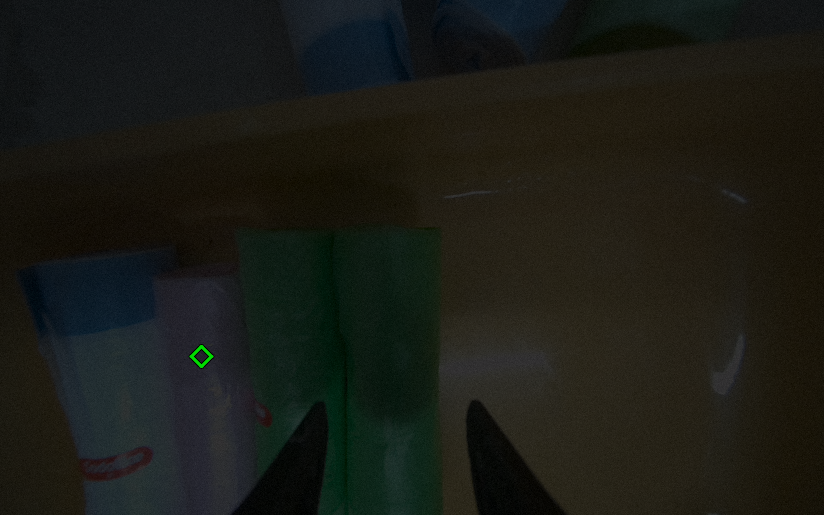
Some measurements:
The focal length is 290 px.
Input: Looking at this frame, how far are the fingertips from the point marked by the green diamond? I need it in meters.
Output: 0.087 meters
